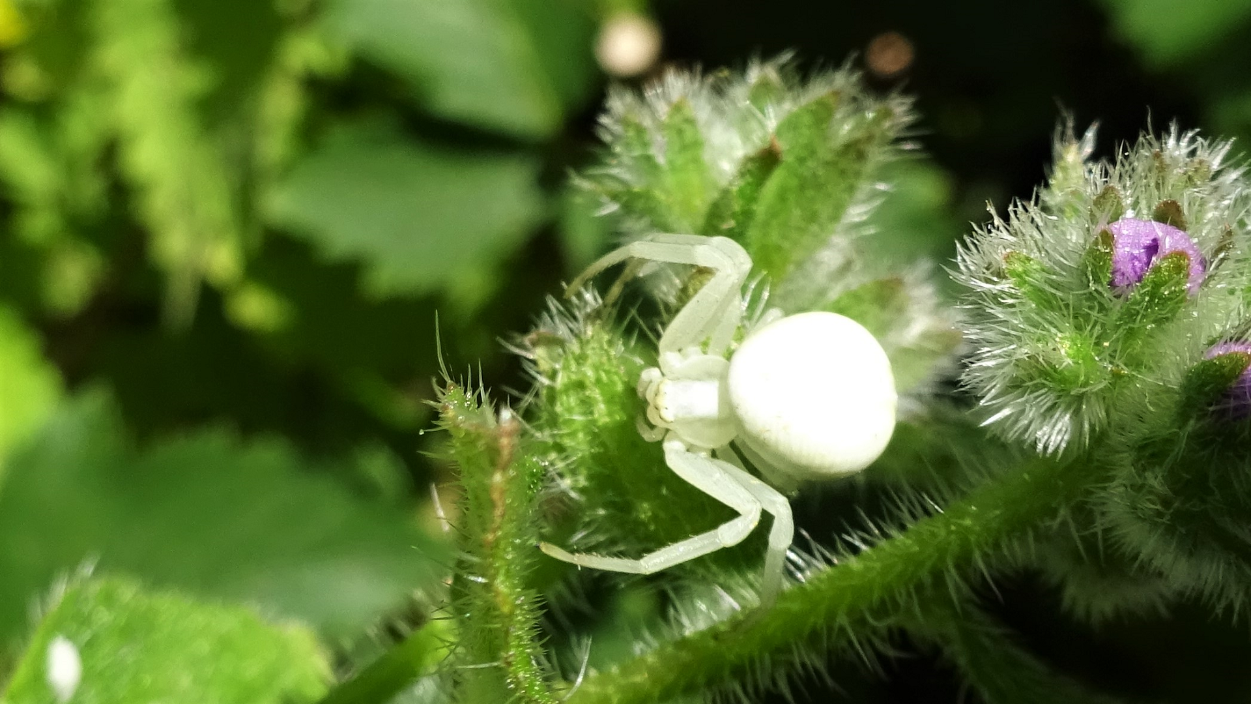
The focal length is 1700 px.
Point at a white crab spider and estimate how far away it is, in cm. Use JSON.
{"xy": [750, 402], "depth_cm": 8.1}
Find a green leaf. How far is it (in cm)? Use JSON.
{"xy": [409, 208], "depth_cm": 13.6}
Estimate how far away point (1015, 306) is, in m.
0.070
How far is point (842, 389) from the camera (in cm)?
7.7
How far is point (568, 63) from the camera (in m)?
0.134
